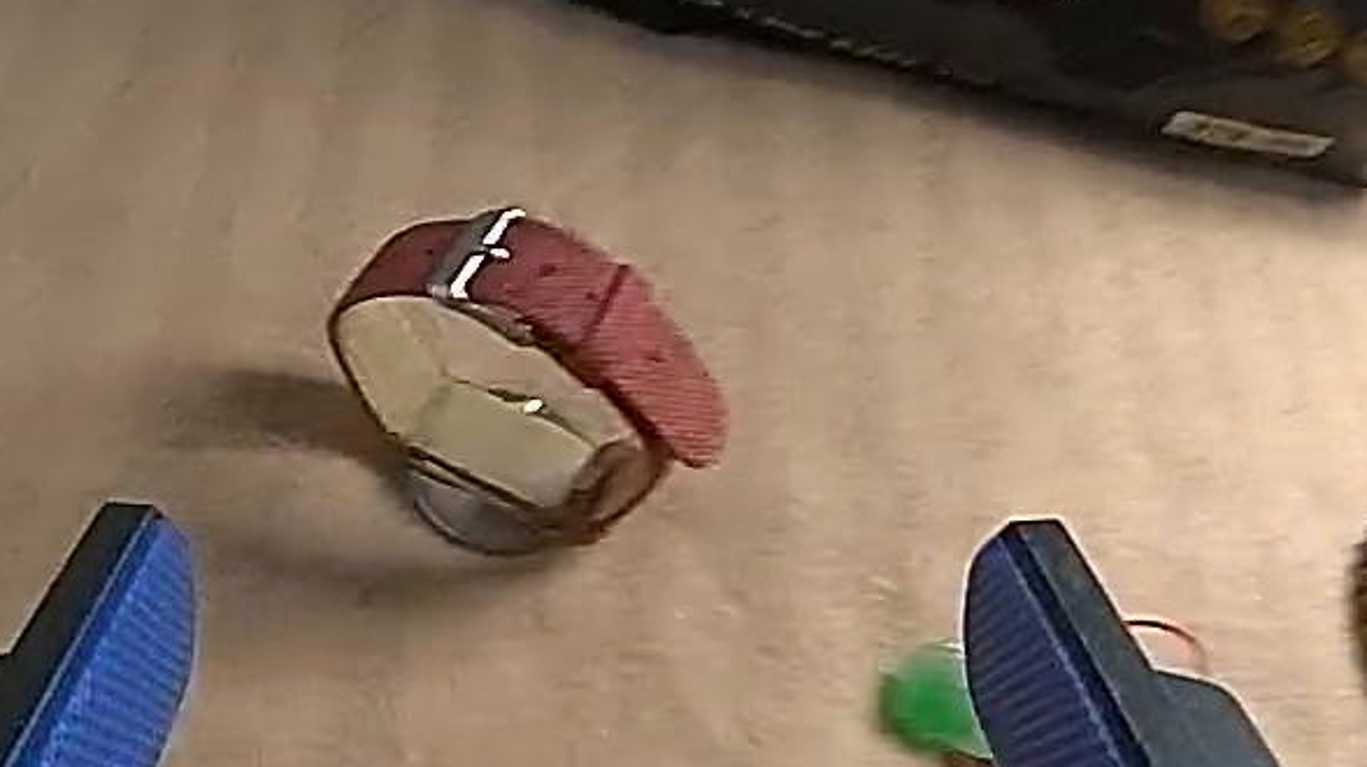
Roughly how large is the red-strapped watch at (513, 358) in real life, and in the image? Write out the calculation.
Real span ≈ 5.6 cm
Edges: (430, 224), (613, 520)
Apparent span = √((613 − 430)² + (520 − 224)²) = 348 px
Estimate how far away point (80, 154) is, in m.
0.269
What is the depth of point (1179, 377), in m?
0.284
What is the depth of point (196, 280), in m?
0.256
